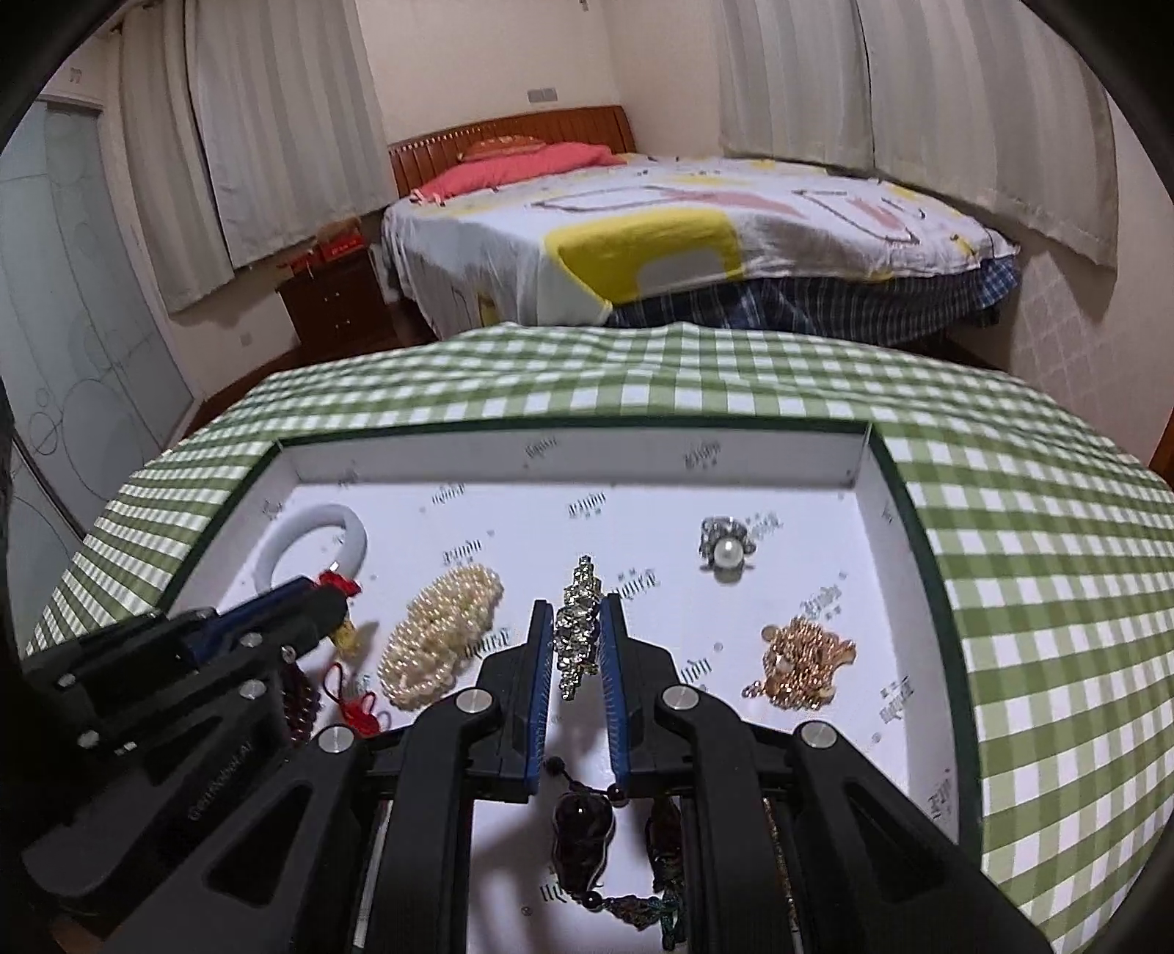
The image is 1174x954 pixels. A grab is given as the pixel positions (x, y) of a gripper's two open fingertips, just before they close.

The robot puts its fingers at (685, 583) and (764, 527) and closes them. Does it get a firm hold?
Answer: Yes

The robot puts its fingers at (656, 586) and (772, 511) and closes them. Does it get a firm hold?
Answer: Yes

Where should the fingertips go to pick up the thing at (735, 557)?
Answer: [[674, 546], [781, 561]]

